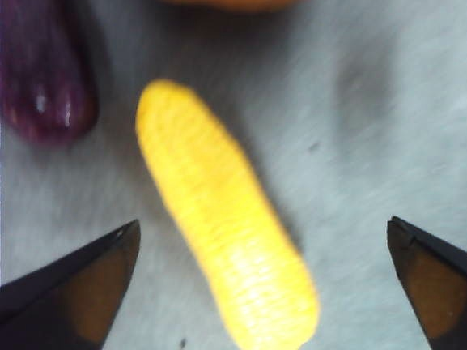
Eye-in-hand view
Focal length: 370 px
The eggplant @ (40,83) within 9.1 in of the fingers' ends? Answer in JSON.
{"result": true}
